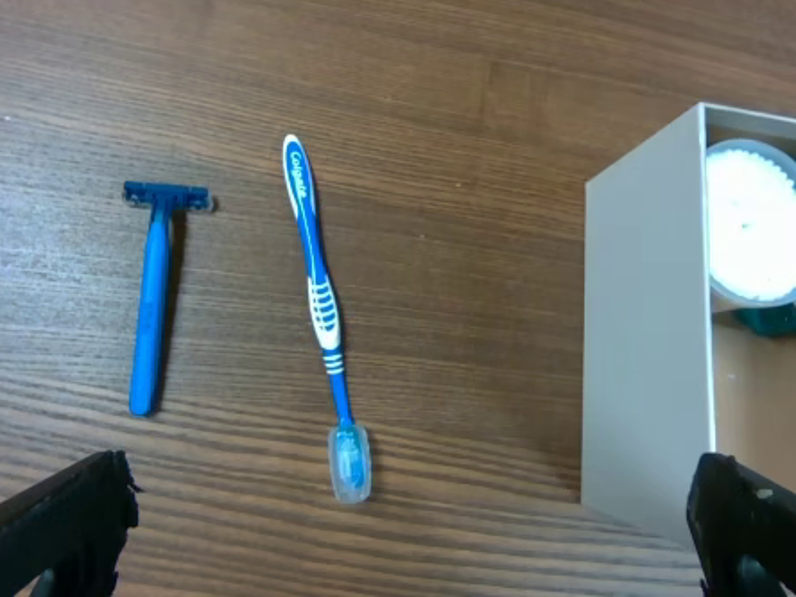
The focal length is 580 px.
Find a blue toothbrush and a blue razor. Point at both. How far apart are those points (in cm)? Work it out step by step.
Blue toothbrush: at (350, 463), depth ≈ 27.1 cm
Blue razor: at (171, 199), depth ≈ 28.6 cm
Offset in the image plane ≈ 15.4 cm
Depth offset = 28.6 − 27.1 = 1.5 cm
Straight-line distance = √(offset in the image plane² + depth offset²) = √(15.4² + 1.5²) = 15.5 cm
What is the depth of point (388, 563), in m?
0.285
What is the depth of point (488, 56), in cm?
35.2
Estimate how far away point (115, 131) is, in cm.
29.9
